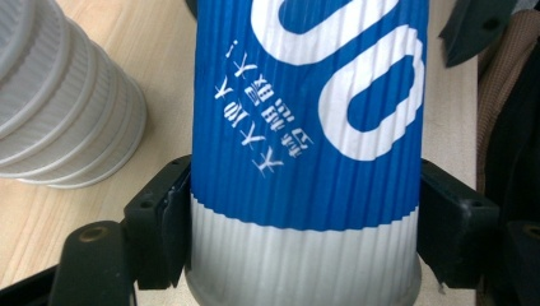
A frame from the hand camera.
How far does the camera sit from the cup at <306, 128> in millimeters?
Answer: About 48 mm.
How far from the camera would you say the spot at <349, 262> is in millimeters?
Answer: I'd estimate 53 mm.
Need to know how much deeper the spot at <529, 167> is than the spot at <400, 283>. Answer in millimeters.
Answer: The gap is 139 mm.
